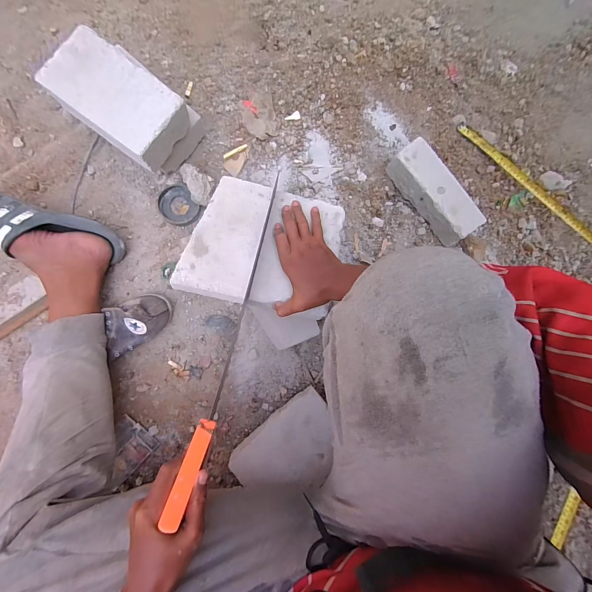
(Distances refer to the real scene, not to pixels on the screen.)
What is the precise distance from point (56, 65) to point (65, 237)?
10.64 inches

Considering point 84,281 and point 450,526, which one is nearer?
point 450,526

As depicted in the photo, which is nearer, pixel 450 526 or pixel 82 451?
pixel 450 526

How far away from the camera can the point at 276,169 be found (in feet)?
2.128

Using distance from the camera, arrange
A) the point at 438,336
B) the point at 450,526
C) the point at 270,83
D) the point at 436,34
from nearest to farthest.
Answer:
the point at 438,336, the point at 450,526, the point at 270,83, the point at 436,34

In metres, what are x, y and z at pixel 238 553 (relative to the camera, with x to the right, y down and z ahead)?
(-0.074, 0.328, 0.374)

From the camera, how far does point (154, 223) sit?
24.15 inches

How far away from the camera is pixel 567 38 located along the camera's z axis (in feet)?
2.563

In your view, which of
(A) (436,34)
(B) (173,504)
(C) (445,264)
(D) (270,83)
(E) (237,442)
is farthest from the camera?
(A) (436,34)

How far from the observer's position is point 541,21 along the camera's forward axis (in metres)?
0.783

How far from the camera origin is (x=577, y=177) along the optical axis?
0.750m

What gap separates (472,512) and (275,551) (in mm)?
268

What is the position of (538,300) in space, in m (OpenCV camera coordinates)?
(0.213, 0.004, 0.258)

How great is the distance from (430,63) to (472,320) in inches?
31.94

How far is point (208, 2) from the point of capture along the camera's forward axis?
2.192 feet

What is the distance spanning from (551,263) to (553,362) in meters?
0.643

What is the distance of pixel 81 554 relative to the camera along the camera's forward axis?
36.6 centimetres

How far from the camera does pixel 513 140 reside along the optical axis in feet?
2.405

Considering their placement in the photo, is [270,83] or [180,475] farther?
[270,83]

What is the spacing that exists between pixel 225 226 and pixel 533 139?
2.675 ft

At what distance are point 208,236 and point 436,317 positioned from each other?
391 millimetres

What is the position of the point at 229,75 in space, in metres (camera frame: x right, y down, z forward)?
(-0.147, -0.492, 0.653)

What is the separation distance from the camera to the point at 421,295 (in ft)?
0.596
